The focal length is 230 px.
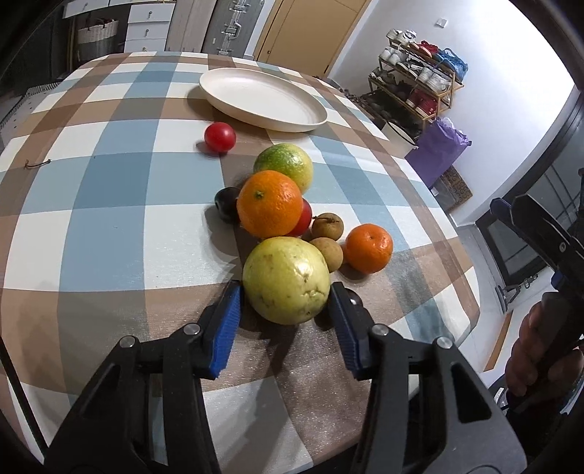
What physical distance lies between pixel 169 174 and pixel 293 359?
0.554ft

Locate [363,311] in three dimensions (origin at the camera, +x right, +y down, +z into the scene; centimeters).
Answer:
(3.4, 3.6, 8.9)

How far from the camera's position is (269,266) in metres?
0.107

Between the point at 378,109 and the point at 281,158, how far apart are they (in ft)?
5.594

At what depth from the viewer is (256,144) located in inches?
9.17

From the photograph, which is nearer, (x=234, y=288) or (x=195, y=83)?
(x=234, y=288)

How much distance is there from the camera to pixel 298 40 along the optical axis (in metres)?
1.746

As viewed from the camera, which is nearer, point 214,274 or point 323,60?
point 214,274

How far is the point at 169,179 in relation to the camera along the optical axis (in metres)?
0.164

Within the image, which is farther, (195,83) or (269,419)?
(195,83)

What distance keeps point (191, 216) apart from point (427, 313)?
0.240m

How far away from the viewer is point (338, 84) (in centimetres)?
217.8

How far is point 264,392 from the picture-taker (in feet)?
0.339

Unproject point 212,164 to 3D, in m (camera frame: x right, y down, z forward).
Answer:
(-0.067, -0.058, 0.191)

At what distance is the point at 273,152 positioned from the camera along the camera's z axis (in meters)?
0.163

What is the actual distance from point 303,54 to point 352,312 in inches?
105.18

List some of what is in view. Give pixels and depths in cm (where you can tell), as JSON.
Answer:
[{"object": "red fruit", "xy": [306, 219]}, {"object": "green-yellow citrus", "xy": [285, 168]}, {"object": "big yellow-green fruit", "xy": [287, 279], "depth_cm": 10.4}, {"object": "checked tablecloth", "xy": [110, 226], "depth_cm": 12.1}, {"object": "cream plate", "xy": [263, 98], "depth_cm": 31.0}, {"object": "red tomato", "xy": [220, 137], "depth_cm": 18.6}]

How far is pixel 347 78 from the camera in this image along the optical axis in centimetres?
204.3
